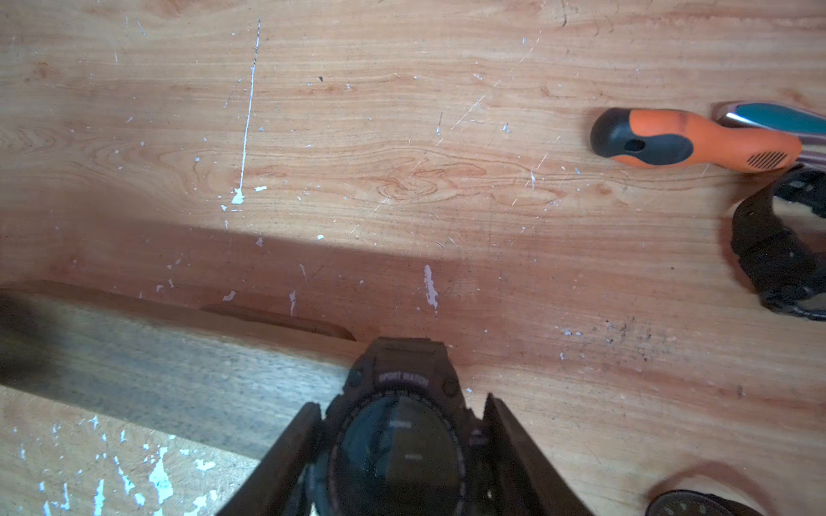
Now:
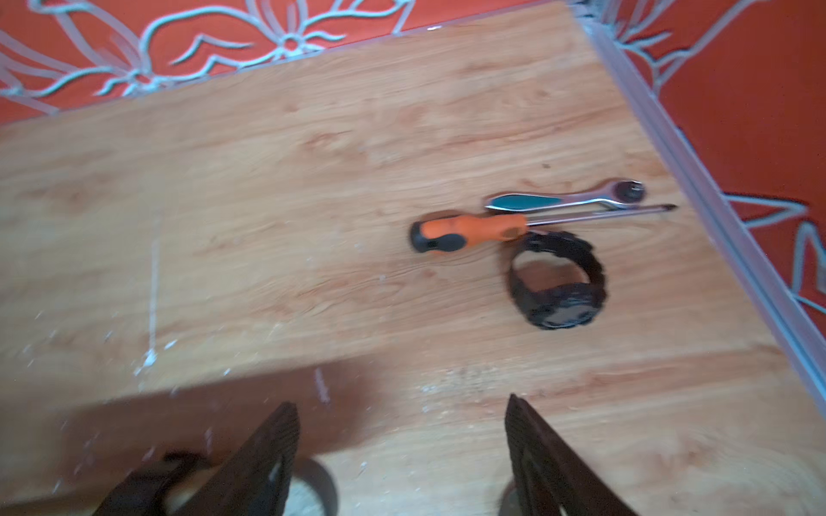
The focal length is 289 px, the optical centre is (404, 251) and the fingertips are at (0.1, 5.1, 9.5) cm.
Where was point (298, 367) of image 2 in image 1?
[404, 256]
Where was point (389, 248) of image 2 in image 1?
[550, 142]
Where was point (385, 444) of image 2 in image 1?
[500, 378]
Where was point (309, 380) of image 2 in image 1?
[417, 275]
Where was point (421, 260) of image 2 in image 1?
[594, 169]
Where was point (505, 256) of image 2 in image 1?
[728, 196]
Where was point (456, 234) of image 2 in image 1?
[682, 139]
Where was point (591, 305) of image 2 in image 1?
out of view
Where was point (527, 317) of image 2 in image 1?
[754, 287]
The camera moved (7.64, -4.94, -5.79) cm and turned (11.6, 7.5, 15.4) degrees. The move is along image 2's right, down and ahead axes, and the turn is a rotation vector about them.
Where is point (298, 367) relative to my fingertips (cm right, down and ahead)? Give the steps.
Match in image 1: (404, 256)
Lens distortion: small
Corrected for the turn = (404, 256) rotated by (-11.6, -7.5, -15.4) degrees = (375, 320)
Disparity in x = 375 − 298 = 77 px
Pixels from centre = 375 − 404 = -29 px
Depth = (focal length × move right − pixels from centre × move ahead) / disparity = (289 × 7.64 − (-29) × (-5.79)) / 77 = (2207.96 − 167.91) / 77 = 2040.05 / 77 = 26.5 cm
Right of the camera ≈ -9.7 cm
Down from the camera ≈ 9.9 cm
Offset = (right, down, depth) − fingertips = (-9.7, 9.9, 26.5) − (0.1, 5.1, 9.5) = (-9.8, 4.8, 17.0) cm
Between the fingers? no
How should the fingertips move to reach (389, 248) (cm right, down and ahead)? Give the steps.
Match in image 1: (550, 142)
Lens distortion: small
Corrected for the turn = (550, 142) rotated by (-11.6, -7.5, -15.4) degrees = (476, 182)
Disparity in x = 476 − 389 = 87 px
Pixels from centre = 476 − 404 = 72 px
Depth = (focal length × move right − pixels from centre × move ahead) / disparity = (289 × 7.64 − 72 × (-5.79)) / 87 = (2207.96 − (-416.88)) / 87 = 2624.84 / 87 = 30.2 cm
Right of the camera = (x − centre x) × depth / focal length = (389 − 404) × 30.2 / 289 = -1.6 cm
Down from the camera = (y − centre y) × depth / focal length = (248 − 251) × 30.2 / 289 = -0.3 cm
Offset = (right, down, depth) − fingertips = (-1.6, -0.3, 30.2) − (0.1, 5.1, 9.5) = (-1.7, -5.4, 20.7) cm
Between the fingers? no
